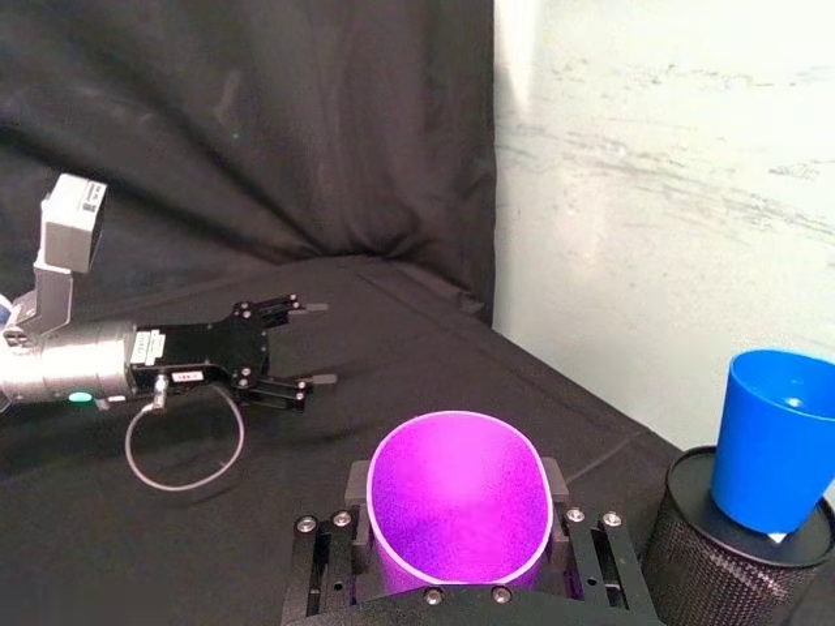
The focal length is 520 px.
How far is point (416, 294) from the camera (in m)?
0.755
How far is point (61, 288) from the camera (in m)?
0.311
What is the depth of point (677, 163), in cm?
68.0
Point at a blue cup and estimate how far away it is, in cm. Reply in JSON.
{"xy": [776, 445], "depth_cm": 24.0}
